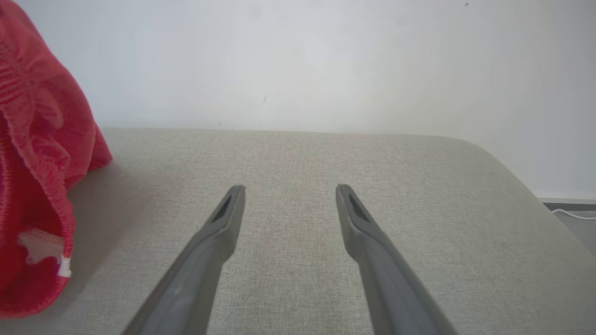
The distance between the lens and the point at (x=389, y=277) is 6.4 cm.
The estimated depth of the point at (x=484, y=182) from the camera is 31.9 cm.
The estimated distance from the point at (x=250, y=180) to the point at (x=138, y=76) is 41.7 cm.
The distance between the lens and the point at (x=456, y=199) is 28.2 cm.
